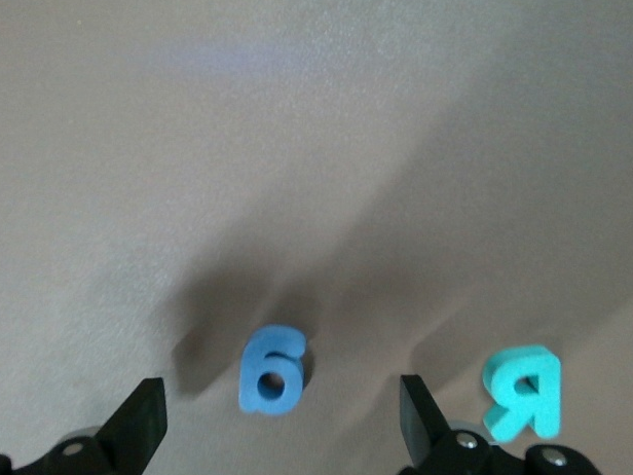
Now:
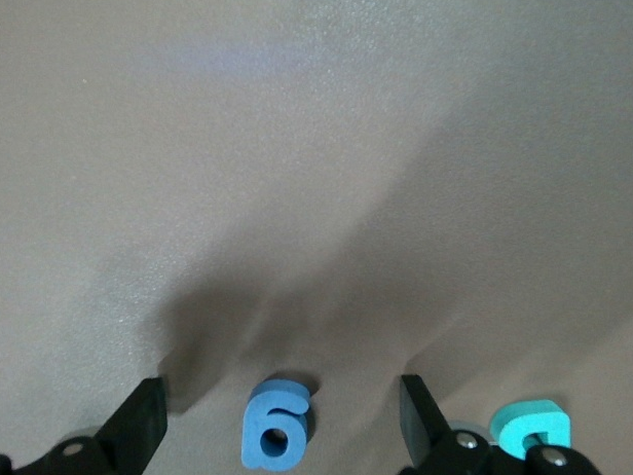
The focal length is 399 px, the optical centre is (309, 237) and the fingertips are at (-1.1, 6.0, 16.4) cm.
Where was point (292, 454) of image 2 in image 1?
[288, 398]
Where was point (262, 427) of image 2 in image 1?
[259, 371]
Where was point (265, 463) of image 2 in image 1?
[262, 406]
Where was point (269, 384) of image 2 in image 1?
[267, 328]
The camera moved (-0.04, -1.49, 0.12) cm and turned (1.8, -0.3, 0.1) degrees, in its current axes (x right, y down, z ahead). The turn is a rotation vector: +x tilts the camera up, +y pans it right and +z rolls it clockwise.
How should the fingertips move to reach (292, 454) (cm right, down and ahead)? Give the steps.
Same point in image 1: (288, 398)
Lens distortion: small
Corrected for the turn = (288, 398) rotated by (-1.8, 0.3, -0.1) degrees = (290, 413)
Parallax in y = 413 - 454 = -41 px
Pixels from centre = 413 - 237 = 176 px
Depth = (focal length * move down - pixels from centre * move ahead) / parallax = (399 * (-1.49) - 176 * 0.12) / (-41) = (-594.51 - 21.12) / (-41) = -615.63 / (-41) = 15.0 cm
Right of the camera = (x - centre x) * depth / focal length = (292 - 309) * 15.0 / 399 = -0.6 cm
Down from the camera = (y - centre y) * depth / focal length = (454 - 237) * 15.0 / 399 = 8.2 cm
From the fingertips = (right, down, depth) - fingertips = (-0.6, 8.2, 15.0) - (-1.1, 6.0, 16.4) = (0.5, 2.2, -1.4) cm
Between the fingers? no
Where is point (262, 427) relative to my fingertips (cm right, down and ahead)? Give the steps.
Same point in image 1: (259, 371)
Lens distortion: small
Corrected for the turn = (259, 371) rotated by (-1.8, 0.3, -0.1) degrees = (261, 385)
Parallax in y = 385 - 427 = -42 px
Pixels from centre = 385 - 237 = 148 px
Depth = (focal length * move down - pixels from centre * move ahead) / parallax = (399 * (-1.49) - 148 * 0.12) / (-42) = (-594.51 - 17.76) / (-42) = -612.27 / (-42) = 14.6 cm
Right of the camera = (x - centre x) * depth / focal length = (262 - 309) * 14.6 / 399 = -1.7 cm
Down from the camera = (y - centre y) * depth / focal length = (427 - 237) * 14.6 / 399 = 7.0 cm
From the fingertips = (right, down, depth) - fingertips = (-1.7, 7.0, 14.6) - (-1.1, 6.0, 16.4) = (-0.6, 1.0, -1.8) cm
Between the fingers? yes
